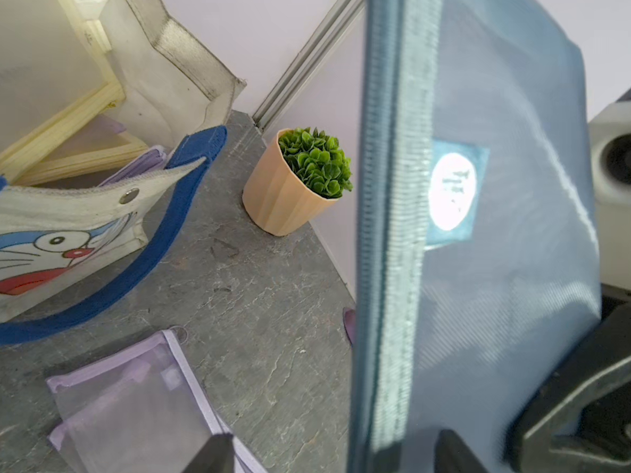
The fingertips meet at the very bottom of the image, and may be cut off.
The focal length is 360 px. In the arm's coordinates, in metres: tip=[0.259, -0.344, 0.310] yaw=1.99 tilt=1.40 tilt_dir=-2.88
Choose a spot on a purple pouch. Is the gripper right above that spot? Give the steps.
Purple pouch: pixel (138, 415)
Spot straight below the gripper: (324, 452)
Offset right in the picture ≈ 0.021 m (measured in the arm's xy plane; from this camera angle, the point appears left of the landing spot)
Offset up in the picture ≈ 0.118 m
Picture right, in the arm's axes = (cos(yaw), sin(yaw)) = (cos(1.99), sin(1.99)) = (-0.407, 0.913)
Picture up, in the arm's axes = (-sin(yaw), cos(yaw)) = (-0.913, -0.407)
Move = offset right × picture right + offset up × picture up = 0.021 × (-0.407, 0.913) + 0.118 × (-0.913, -0.407) = (-0.116, -0.029) m
New position = tip + move = (0.259, -0.344) + (-0.116, -0.029) = (0.143, -0.373) m
Length of the move = √((-0.116)² + (-0.029)²) = 0.120 m
Lined up (within 0.02 m)? 0.120 ≥ 0.02, so no
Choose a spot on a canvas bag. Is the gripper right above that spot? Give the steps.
Canvas bag: pixel (35, 237)
Spot straight below the gripper: (324, 452)
Offset right in the picture ≈ -0.101 m
Offset up in the picture ≈ 0.107 m
Picture right, in the arm's axes = (cos(yaw), sin(yaw)) = (cos(1.99), sin(1.99)) = (-0.407, 0.913)
Picture up, in the arm's axes = (-sin(yaw), cos(yaw)) = (-0.913, -0.407)
Move = offset right × picture right + offset up × picture up = -0.101 × (-0.407, 0.913) + 0.107 × (-0.913, -0.407) = (-0.057, -0.136) m
New position = tip + move = (0.259, -0.344) + (-0.057, -0.136) = (0.202, -0.480) m
Length of the move = √((-0.057)² + (-0.136)²) = 0.147 m
Lined up (within 0.02 m)? 0.147 ≥ 0.02, so no
